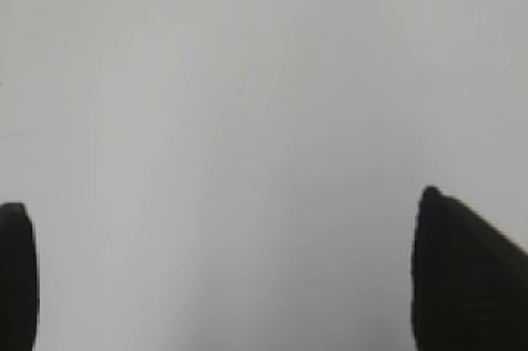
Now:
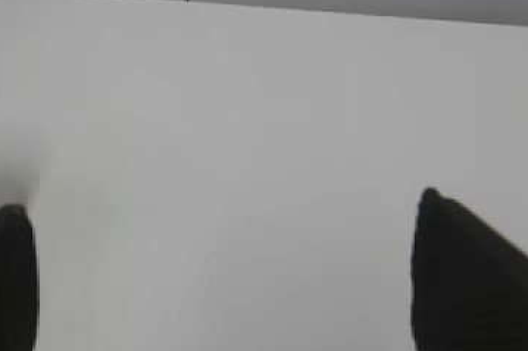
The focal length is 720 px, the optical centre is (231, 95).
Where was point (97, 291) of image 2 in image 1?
out of view
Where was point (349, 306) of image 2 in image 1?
out of view
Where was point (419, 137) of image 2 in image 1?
out of view
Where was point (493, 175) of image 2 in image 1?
out of view
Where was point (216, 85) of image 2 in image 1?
out of view
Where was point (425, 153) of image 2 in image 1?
out of view
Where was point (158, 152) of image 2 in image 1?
out of view
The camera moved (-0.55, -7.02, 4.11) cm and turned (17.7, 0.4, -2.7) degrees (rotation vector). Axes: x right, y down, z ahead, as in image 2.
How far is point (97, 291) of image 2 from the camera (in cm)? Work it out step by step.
Match in image 1: out of view, so can't triangulate
Depth by eye ≈ 42.9 cm
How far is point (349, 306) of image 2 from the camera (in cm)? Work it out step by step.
Match in image 1: out of view, so can't triangulate
Depth by eye ≈ 42.7 cm
